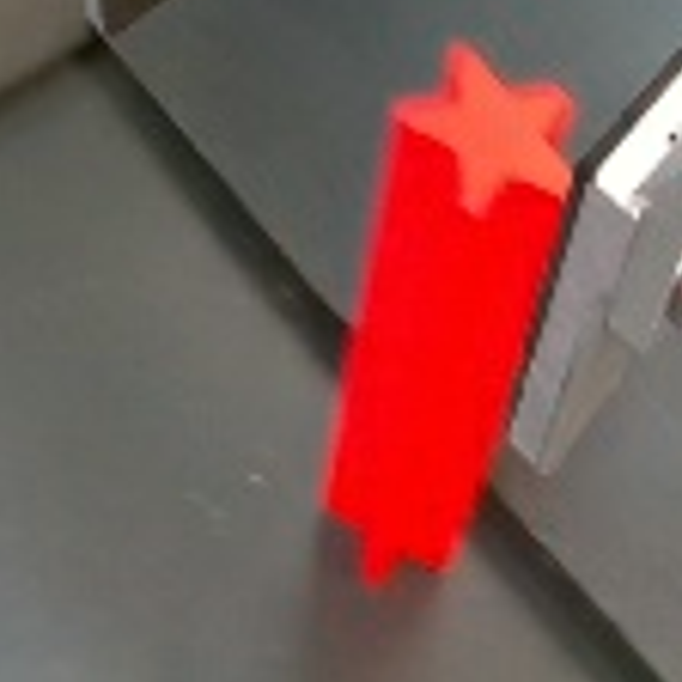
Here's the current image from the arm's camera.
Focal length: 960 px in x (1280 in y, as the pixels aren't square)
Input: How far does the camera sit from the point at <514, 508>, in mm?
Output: roughly 247 millimeters
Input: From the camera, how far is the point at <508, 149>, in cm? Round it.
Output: roughly 18 centimeters
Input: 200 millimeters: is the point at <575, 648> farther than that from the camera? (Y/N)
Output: Y
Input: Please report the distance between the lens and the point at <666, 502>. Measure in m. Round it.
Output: roughly 0.23 meters
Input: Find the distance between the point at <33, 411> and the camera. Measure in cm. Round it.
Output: roughly 25 centimeters
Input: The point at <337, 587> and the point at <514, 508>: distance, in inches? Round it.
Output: roughly 2 inches
